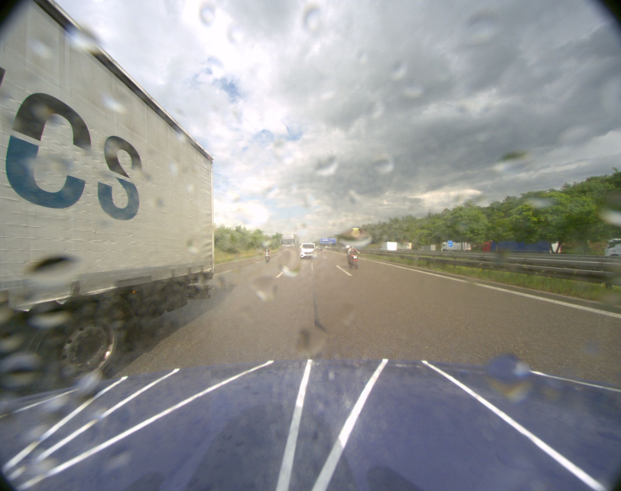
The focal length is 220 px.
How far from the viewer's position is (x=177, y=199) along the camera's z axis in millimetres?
4082

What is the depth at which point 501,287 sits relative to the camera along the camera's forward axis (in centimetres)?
785

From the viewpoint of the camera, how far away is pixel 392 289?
8.02 metres

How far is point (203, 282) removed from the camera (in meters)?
5.12

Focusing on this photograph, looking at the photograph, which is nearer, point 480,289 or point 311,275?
point 480,289

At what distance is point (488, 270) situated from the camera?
9052mm

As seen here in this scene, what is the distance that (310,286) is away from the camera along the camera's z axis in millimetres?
9065

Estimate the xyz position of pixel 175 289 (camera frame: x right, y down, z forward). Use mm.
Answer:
(-2552, 833, 4161)

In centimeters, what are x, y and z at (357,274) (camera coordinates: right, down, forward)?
(254, 162, 1216)

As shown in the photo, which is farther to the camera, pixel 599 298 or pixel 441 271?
pixel 441 271

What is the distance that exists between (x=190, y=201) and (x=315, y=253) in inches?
923

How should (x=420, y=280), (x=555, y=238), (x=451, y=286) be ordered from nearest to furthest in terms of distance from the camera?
(x=451, y=286)
(x=420, y=280)
(x=555, y=238)

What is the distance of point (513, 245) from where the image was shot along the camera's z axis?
5614 cm

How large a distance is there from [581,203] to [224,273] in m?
50.0

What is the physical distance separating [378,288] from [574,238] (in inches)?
1659

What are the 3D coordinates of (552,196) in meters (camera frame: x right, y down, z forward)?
(36.82, -7.46, 34.05)

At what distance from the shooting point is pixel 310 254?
2680 centimetres

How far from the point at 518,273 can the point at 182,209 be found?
10571mm

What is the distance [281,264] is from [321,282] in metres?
11.2

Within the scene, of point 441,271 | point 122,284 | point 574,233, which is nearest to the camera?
point 122,284

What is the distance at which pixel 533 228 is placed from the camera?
34.5 meters

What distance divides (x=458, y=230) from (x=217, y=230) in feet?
178

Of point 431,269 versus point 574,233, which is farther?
point 574,233
